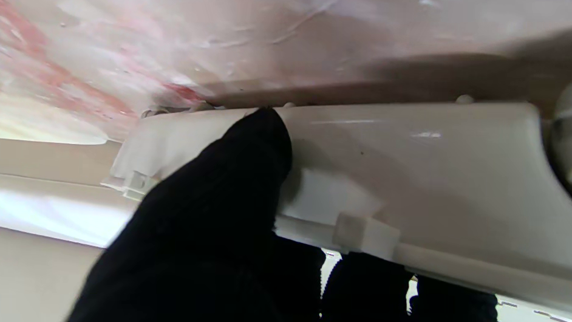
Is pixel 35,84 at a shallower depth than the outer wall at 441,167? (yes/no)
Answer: no
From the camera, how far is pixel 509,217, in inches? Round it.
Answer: 3 inches
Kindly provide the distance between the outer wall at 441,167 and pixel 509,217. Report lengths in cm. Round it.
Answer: 2 centimetres
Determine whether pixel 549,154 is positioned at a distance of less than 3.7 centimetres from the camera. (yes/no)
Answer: no
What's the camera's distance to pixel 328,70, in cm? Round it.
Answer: 14 centimetres
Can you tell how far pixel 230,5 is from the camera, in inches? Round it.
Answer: 5 inches
